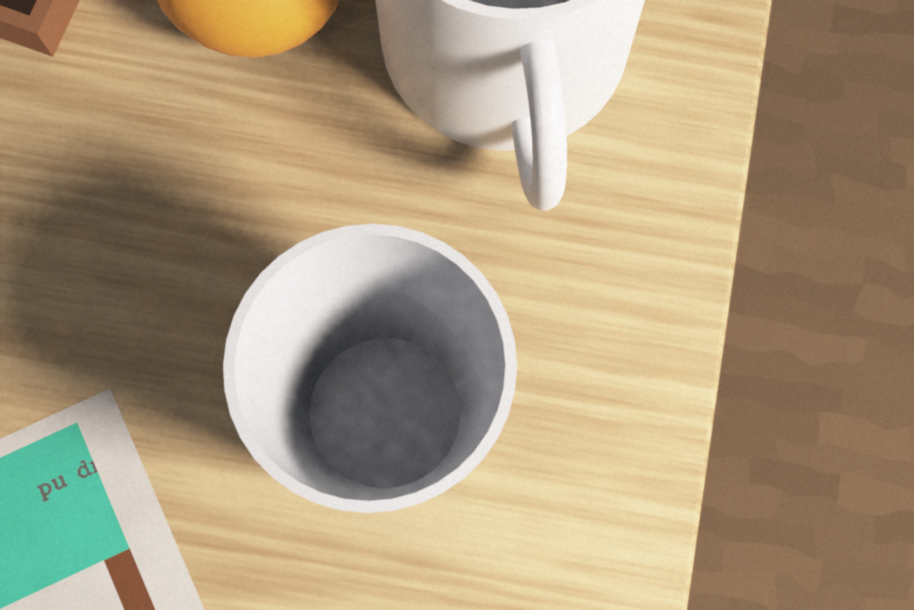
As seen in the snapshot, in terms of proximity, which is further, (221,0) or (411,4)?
(221,0)

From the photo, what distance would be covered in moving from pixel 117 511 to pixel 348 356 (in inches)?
3.47

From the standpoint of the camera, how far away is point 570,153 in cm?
48.1

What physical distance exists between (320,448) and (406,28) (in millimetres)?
135

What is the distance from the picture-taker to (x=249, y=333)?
0.386 m

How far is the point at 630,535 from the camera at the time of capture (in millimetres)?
452

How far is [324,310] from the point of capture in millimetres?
424

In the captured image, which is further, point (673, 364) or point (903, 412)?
point (903, 412)

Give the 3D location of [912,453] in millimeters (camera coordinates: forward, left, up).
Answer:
(1222, -392, -127)

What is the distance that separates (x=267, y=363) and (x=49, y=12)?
0.509 ft

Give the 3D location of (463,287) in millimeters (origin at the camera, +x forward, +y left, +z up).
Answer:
(393, -2, 5)

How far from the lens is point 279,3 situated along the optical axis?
44.2cm

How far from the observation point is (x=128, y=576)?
44.8 centimetres

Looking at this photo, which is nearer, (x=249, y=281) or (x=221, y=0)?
(x=221, y=0)

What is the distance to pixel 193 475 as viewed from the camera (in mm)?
456

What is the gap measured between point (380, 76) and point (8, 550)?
198 millimetres

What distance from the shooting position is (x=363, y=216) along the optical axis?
47.6cm
